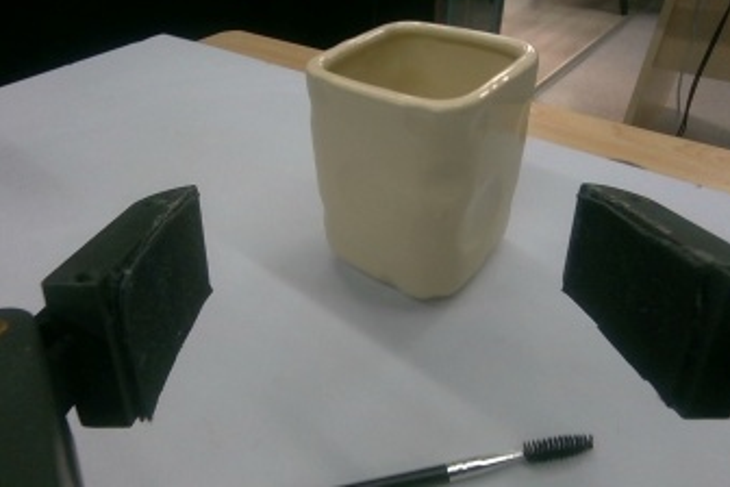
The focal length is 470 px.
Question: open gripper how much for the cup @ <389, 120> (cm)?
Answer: 9.7 cm.

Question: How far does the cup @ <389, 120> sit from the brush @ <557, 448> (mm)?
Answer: 136 mm.

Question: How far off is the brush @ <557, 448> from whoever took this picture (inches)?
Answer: 6.8 in.

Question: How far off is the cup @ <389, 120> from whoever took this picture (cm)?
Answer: 17.6 cm.

